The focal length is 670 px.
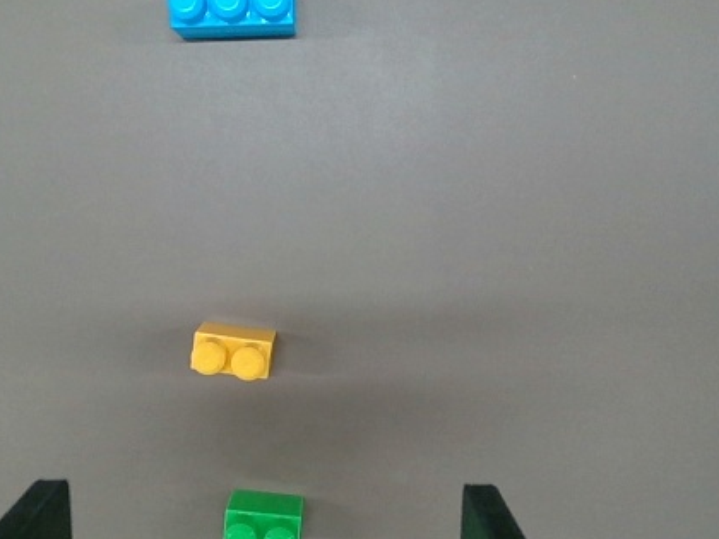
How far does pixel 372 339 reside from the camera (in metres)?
0.57

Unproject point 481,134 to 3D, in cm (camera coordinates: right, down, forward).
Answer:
(9.9, -11.1, 54.8)

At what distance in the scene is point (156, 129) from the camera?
0.53 meters

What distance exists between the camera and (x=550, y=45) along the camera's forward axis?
54.1cm

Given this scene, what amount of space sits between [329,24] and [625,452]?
0.44 meters

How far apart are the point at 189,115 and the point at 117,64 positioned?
7.2 cm

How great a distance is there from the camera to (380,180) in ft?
1.80

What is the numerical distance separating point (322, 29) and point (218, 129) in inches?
4.60

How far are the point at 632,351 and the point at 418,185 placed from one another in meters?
0.23

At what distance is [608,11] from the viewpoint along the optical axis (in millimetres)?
540

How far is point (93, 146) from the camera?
53.1 cm

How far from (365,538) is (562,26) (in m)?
0.46

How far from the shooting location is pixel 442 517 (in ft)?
1.95

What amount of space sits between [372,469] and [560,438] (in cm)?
16.5

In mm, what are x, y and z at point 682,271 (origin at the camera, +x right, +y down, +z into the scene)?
(269, 1, 574)

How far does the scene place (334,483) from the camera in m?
0.58

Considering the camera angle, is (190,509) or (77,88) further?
(190,509)

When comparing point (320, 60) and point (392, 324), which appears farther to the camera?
point (392, 324)

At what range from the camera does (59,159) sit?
531 millimetres

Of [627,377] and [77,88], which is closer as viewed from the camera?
[77,88]

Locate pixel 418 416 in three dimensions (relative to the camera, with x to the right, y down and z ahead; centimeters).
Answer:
(5.0, 12.6, 58.0)
